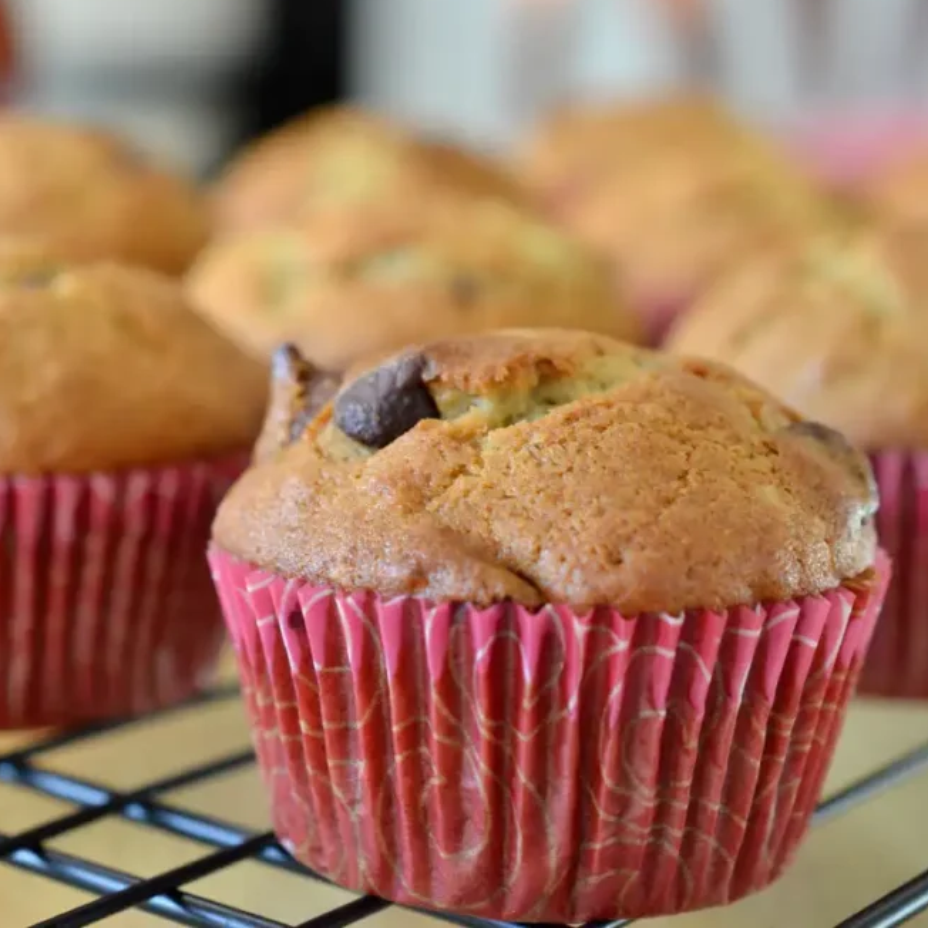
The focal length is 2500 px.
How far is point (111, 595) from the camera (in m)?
0.321
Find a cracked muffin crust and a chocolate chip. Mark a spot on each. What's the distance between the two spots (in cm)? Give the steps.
Cracked muffin crust: at (552, 483), depth ~ 25.9 cm
Chocolate chip: at (386, 402), depth ~ 26.6 cm
Difference in the image plane ~ 1.9 cm
Depth difference = 26.6 - 25.9 = 0.7 cm
Distance = sqrt(difference in the image plane**2 + depth difference**2) = sqrt(1.9**2 + 0.7**2) = 2.0 cm
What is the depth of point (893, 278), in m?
0.333
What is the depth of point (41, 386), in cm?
31.1
